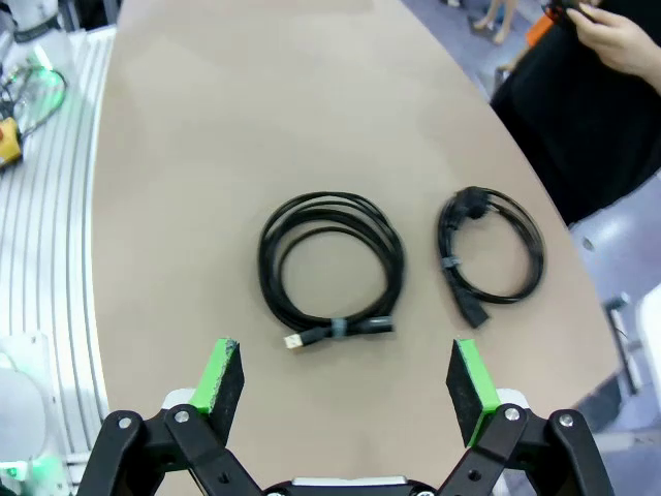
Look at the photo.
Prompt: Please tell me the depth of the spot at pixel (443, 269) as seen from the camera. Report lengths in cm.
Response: 39.5 centimetres

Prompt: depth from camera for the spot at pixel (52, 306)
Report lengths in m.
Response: 0.443 metres

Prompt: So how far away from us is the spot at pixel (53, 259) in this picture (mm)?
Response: 472 millimetres

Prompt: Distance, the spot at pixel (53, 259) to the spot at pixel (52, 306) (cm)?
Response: 7.8 centimetres

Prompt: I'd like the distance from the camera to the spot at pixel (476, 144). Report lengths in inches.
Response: 19.9 inches

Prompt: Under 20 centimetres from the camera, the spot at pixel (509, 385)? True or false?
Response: False

